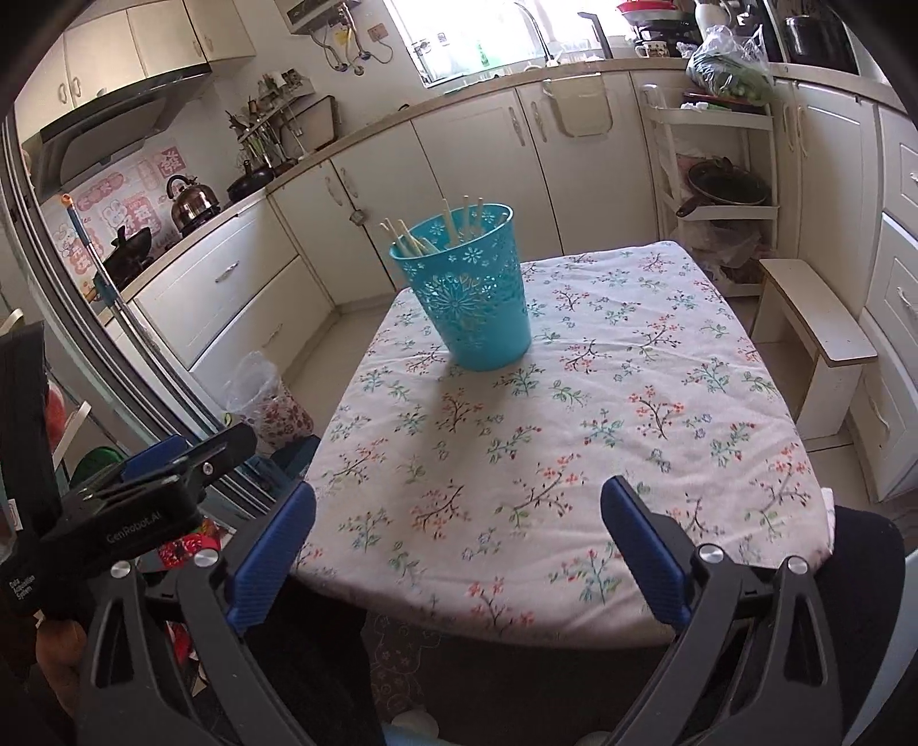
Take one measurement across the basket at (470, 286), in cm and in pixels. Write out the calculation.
Real size ≈ 10.8 cm
Opposite edges: (420, 302), (522, 280)
Size in pixels = √((522 − 420)² + (302 − 280)²) = 104 px
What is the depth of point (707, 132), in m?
0.665
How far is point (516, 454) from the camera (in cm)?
31.1
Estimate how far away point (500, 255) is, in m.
0.314
